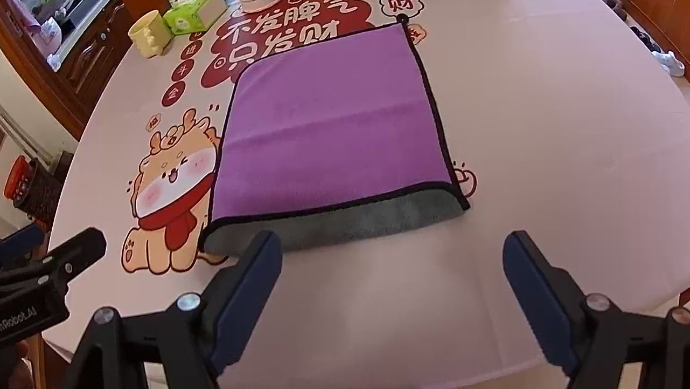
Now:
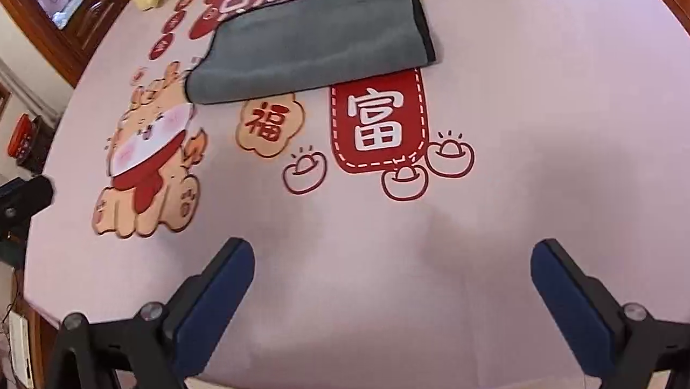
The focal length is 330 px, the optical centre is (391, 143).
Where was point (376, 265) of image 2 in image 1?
[405, 275]
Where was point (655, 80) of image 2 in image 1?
[623, 100]
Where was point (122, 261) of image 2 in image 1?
[159, 295]
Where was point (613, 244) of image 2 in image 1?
[597, 240]
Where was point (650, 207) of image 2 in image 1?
[626, 207]
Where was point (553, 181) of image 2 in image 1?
[542, 194]
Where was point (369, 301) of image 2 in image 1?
[403, 305]
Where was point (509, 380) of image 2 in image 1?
[526, 357]
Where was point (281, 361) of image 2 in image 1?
[329, 367]
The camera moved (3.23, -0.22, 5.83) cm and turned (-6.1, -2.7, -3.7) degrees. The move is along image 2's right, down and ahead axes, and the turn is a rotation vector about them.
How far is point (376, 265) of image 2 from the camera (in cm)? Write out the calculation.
Same point in image 1: (405, 275)
Lens distortion: too large to triangulate
Estimated depth ≈ 24.7 cm
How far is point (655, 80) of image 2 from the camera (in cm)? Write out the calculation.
Same point in image 1: (623, 100)
Lens distortion: too large to triangulate
Estimated depth ≈ 29.7 cm
